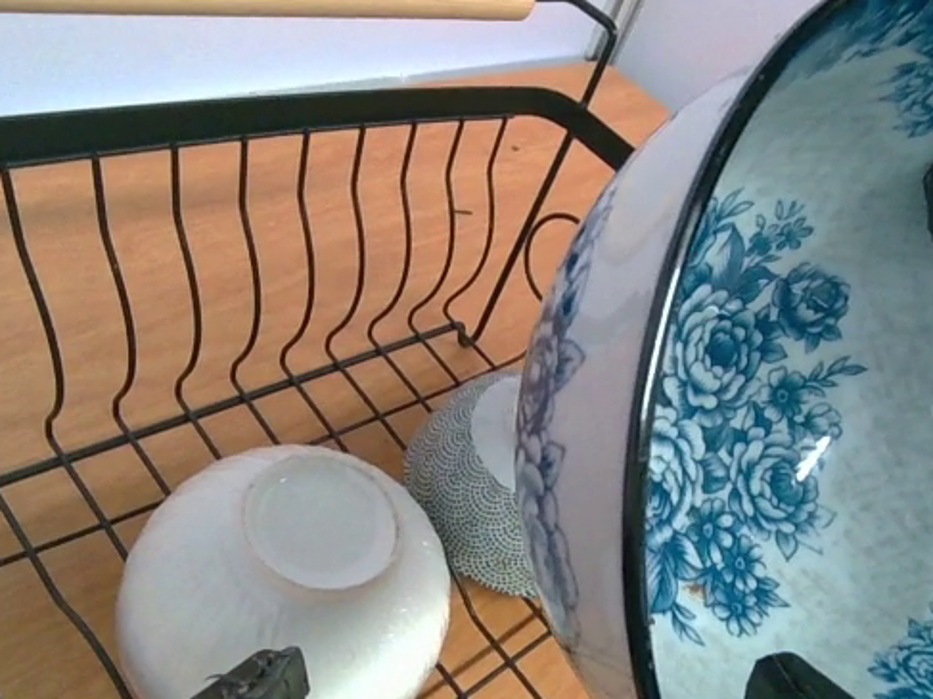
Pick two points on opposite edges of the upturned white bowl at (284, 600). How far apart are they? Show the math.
Actual size ≈ 11.0 cm
Edge pixels: (130, 550), (443, 640)
Apparent size = √((443 − 130)² + (640 − 550)²) = 326 px
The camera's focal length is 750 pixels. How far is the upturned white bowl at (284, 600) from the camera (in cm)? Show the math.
Distance = focal length × actual size ÷ apparent size = 750 × 11.0 ÷ 326 = 25.3 cm
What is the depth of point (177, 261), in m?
0.42
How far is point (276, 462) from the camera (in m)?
0.26
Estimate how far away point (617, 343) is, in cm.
7.4
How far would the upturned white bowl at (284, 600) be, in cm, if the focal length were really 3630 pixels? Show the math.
Distance = focal length × actual size ÷ apparent size = 3630 × 11.0 ÷ 326 = 122.5 cm
